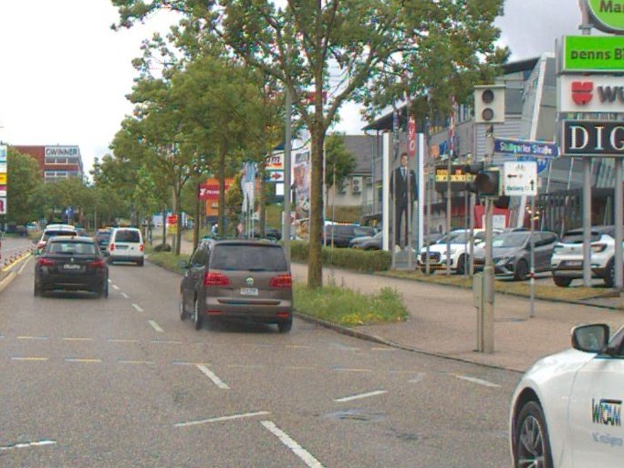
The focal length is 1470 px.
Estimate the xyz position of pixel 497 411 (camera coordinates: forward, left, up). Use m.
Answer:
(14.37, -1.75, -1.62)

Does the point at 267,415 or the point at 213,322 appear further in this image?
the point at 213,322

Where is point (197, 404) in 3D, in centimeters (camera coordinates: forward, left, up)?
(1400, 109, -155)

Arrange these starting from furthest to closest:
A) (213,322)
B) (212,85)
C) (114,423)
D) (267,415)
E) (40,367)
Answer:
(212,85)
(213,322)
(40,367)
(267,415)
(114,423)

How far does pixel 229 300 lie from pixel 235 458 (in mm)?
14835

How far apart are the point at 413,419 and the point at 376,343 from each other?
10775 mm

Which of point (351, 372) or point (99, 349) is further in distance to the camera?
point (99, 349)

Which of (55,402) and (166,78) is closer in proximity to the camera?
(55,402)

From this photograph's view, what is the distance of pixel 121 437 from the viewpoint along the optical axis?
11420 mm

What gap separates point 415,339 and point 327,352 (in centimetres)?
287

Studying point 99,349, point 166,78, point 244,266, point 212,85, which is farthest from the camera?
point 166,78

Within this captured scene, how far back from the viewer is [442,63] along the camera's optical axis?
103 feet

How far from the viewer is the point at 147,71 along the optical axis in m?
55.7

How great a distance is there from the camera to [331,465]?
10302 millimetres

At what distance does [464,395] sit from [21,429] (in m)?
5.94

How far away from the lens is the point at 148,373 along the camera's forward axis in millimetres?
17366

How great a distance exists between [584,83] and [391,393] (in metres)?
23.3

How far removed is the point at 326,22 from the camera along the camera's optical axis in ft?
117

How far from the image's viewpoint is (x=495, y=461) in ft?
35.5

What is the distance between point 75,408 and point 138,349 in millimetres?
7244

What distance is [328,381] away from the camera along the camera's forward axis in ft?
55.5

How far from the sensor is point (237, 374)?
57.2ft

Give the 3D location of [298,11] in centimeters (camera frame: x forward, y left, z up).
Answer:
(3441, 31, 491)
